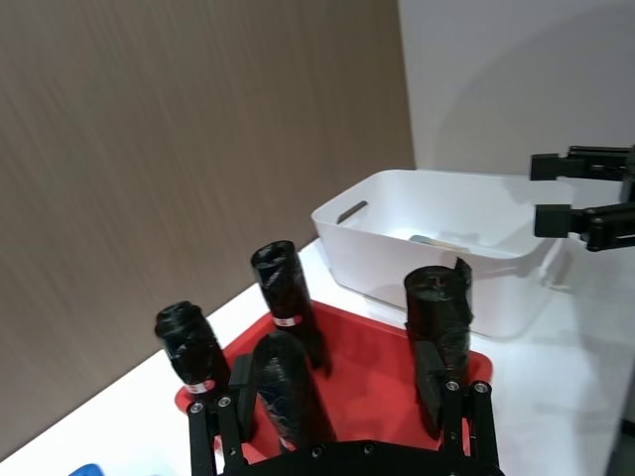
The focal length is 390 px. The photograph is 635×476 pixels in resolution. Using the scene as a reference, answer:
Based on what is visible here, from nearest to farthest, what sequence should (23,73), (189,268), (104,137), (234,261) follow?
(23,73), (104,137), (189,268), (234,261)

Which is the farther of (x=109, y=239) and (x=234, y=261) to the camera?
(x=234, y=261)

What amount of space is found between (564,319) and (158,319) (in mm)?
426

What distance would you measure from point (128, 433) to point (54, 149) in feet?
1.066

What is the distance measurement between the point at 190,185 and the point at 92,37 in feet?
0.666

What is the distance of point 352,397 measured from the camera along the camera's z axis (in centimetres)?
40.5

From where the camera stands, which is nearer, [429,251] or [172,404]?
[429,251]

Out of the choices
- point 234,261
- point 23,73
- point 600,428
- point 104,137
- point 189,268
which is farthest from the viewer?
point 234,261

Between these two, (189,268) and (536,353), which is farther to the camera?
(189,268)

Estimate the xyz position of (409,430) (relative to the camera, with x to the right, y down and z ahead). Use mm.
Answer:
(83, 184, 360)

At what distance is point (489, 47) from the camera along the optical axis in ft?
2.350

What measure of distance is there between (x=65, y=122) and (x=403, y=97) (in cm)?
66.3

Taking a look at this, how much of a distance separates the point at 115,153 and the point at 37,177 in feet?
0.280

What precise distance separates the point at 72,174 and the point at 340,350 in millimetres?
364

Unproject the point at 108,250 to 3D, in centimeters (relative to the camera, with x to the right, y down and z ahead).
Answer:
(-25.9, 2.2, 47.9)

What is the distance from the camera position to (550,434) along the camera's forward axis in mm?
330

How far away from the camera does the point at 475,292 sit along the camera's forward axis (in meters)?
0.408

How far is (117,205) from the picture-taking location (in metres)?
0.479

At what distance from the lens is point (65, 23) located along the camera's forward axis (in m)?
0.412

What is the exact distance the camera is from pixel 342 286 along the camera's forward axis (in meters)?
0.589

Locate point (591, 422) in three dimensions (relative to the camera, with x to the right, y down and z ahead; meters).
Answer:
(0.233, 0.163, 0.331)

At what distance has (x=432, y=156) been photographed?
2.949ft

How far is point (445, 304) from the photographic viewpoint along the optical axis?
0.880 ft
